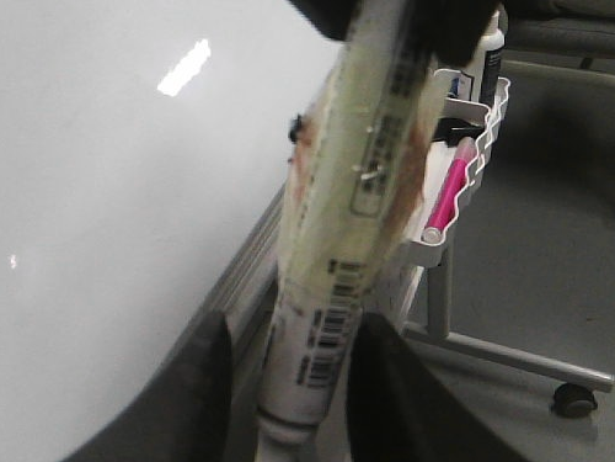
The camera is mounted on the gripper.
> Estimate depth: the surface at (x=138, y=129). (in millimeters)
Roughly 248 mm
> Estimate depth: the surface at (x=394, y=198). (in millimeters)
Roughly 99 mm
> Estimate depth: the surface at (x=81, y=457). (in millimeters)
Roughly 69 mm
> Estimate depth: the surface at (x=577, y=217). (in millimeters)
Roughly 1448 mm
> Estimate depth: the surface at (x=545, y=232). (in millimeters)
Roughly 1425 mm
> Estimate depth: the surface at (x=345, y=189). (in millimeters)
Roughly 95 mm
